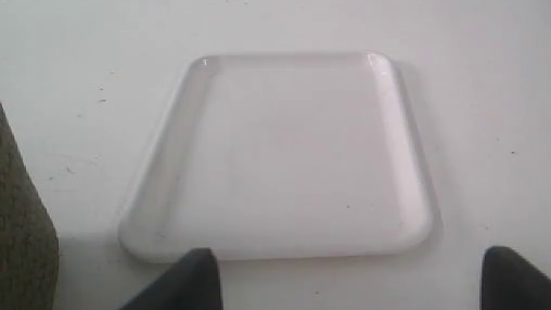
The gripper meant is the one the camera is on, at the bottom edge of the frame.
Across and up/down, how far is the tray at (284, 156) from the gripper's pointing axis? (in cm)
4.4 cm to the left, then 7.3 cm down
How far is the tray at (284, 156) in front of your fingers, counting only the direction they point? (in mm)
270 mm
